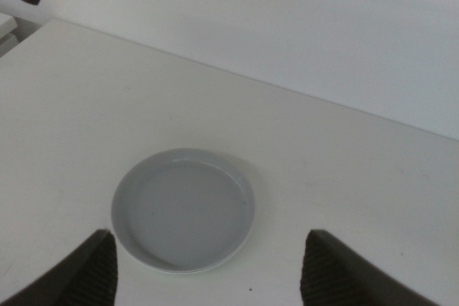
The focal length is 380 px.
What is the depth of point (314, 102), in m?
0.622
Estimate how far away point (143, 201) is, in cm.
52.6
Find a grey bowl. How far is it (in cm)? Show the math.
Pixel: (184, 206)
Edges: (111, 211), (253, 211)
Span in pixels = 253 - 111 = 142 px
Actual span: about 18.5 cm
Depth = focal length * actual span / span in pixels = 380 * 18.5 / 142 = 49.5 cm
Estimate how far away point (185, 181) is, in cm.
53.8
